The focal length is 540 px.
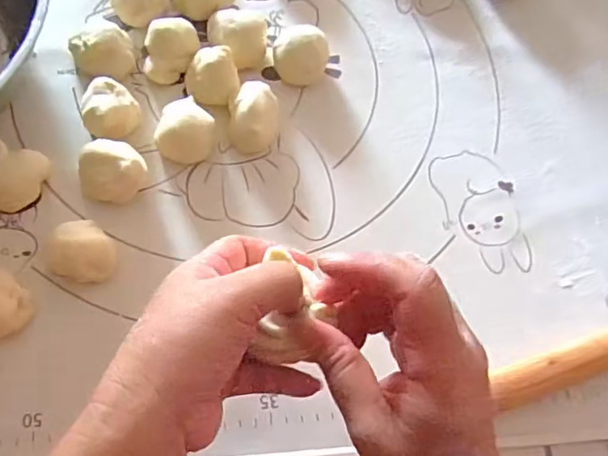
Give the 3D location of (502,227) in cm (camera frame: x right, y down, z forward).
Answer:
(14.3, 0.1, 43.5)

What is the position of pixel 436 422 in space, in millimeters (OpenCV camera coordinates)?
(49, 76, 217)

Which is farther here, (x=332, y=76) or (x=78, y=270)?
(x=332, y=76)

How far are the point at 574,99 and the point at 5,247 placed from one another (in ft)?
1.517

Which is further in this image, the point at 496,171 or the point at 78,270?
the point at 496,171

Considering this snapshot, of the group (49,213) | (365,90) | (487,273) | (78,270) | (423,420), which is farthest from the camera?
(365,90)

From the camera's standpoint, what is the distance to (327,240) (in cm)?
40.3

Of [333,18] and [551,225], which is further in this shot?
[333,18]

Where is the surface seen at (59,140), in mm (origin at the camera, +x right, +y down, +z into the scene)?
(-189, -68, 394)

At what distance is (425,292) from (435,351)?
2.3 cm

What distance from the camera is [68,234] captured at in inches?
13.21

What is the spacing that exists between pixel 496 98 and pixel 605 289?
0.561 feet

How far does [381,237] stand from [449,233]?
0.175ft

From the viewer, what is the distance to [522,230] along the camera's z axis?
0.437 m

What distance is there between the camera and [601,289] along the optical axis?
16.93 inches

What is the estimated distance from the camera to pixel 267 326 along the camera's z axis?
25.7 cm

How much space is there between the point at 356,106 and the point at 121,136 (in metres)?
0.190

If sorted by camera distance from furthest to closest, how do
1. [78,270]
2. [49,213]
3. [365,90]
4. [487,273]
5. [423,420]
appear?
[365,90]
[487,273]
[49,213]
[78,270]
[423,420]

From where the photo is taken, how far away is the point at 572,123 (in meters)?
0.483

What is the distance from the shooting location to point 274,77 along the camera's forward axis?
455 mm

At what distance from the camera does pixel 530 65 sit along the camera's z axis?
50.4 centimetres

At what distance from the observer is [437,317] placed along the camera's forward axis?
22.1 cm

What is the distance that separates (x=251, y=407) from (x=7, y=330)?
0.543 ft
